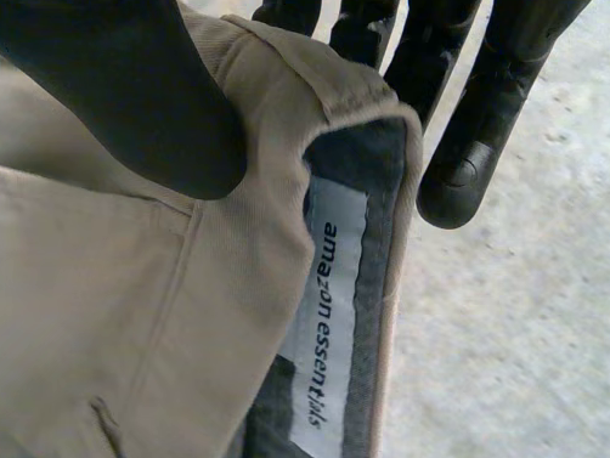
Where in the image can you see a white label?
[328,315]

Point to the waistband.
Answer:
[305, 85]

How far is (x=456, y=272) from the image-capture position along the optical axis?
2.328 ft

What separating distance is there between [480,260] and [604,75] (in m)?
0.314

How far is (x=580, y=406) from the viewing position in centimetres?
64.6

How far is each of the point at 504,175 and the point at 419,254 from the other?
0.555 ft

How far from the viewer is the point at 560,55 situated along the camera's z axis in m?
0.688

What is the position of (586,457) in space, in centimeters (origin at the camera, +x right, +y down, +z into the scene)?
(37.2, 30.2, 64.0)

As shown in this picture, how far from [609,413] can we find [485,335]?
0.582 ft

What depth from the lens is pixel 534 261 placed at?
67.9 centimetres

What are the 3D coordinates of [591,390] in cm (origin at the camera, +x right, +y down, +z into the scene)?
(38.2, 21.6, 64.4)

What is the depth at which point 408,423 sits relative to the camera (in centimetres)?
71.2

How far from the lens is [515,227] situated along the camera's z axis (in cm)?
69.0

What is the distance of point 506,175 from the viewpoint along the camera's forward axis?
27.53 inches

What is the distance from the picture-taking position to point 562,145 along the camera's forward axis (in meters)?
0.680

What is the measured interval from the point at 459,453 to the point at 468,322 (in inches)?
7.27
